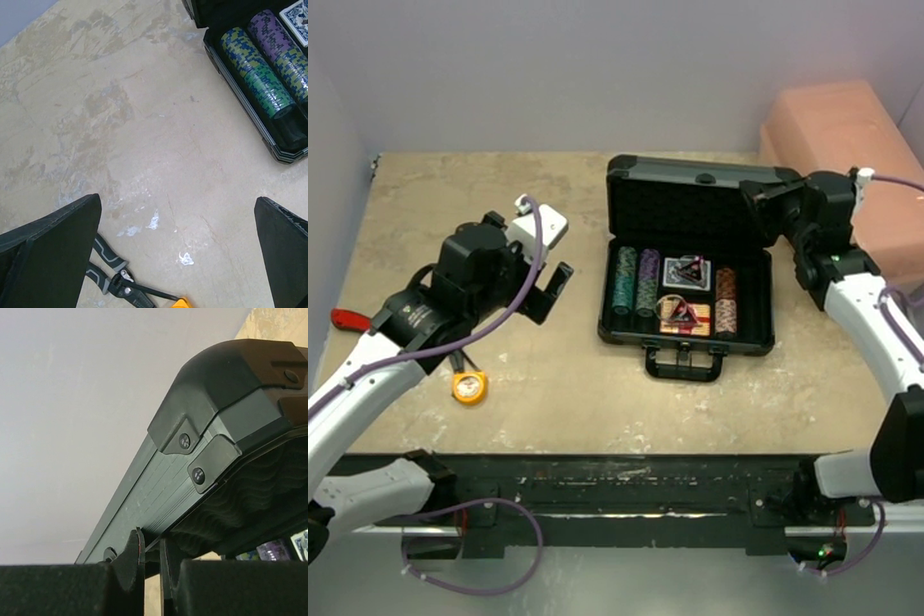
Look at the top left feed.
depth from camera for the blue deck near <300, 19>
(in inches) 14.1 inches.
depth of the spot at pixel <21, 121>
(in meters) 0.528 meters.
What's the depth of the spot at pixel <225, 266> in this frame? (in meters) 0.361 meters.
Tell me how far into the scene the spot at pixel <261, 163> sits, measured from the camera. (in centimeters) 36.8 centimeters.
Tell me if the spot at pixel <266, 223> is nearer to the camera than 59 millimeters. No.
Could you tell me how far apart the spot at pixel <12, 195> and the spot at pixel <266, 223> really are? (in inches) 18.9 inches.
